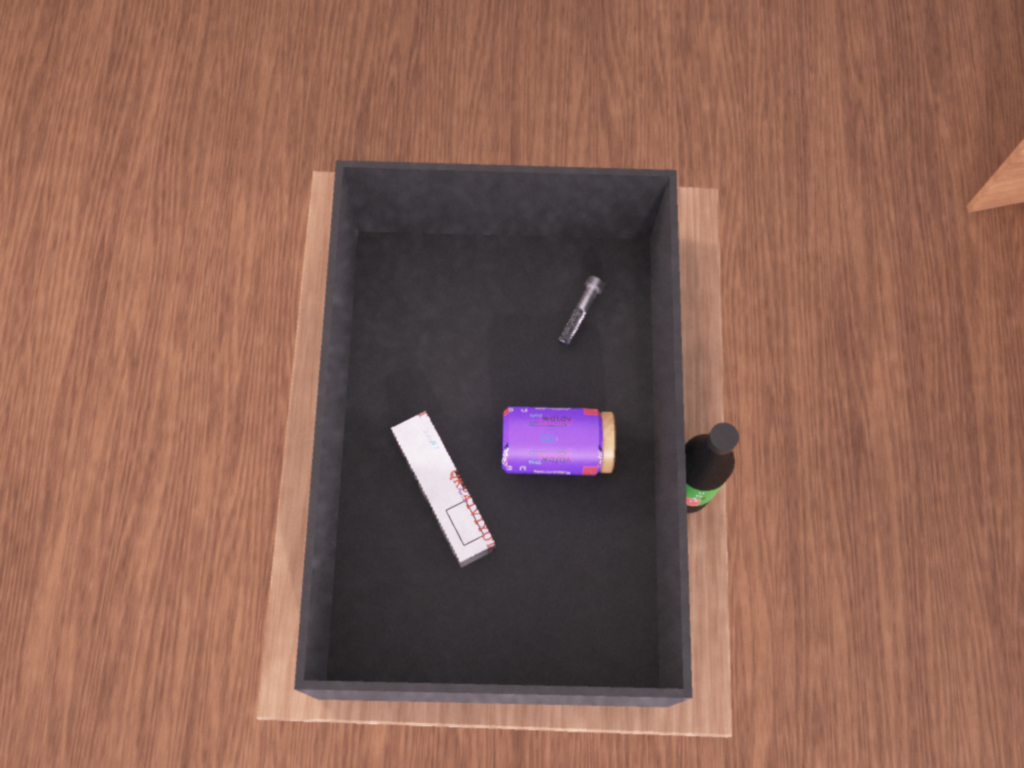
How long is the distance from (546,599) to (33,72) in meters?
1.68

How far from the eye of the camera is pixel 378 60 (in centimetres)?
236.9

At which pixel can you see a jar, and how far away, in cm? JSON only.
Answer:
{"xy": [558, 441], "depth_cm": 132.5}

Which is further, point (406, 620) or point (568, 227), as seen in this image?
point (568, 227)

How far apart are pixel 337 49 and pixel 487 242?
1.07 m

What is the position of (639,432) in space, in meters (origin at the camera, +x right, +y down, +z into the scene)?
(0.158, 0.060, 1.412)

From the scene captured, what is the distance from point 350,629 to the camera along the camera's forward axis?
4.355ft

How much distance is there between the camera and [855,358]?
2178mm

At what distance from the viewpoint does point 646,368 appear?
1.44 meters

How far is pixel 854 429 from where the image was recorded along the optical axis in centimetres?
213.2

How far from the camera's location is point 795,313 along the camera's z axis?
2206mm

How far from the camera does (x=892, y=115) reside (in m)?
2.35

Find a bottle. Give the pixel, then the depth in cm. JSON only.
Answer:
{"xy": [709, 464], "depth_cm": 122.2}

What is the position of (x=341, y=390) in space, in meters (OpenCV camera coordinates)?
(-0.205, 0.008, 1.372)

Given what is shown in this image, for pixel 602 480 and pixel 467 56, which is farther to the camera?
pixel 467 56

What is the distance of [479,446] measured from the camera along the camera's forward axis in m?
1.40

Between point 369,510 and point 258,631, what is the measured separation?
72.8 centimetres

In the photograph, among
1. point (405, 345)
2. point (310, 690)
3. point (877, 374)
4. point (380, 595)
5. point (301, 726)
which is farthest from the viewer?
point (877, 374)

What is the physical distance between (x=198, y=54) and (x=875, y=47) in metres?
1.42
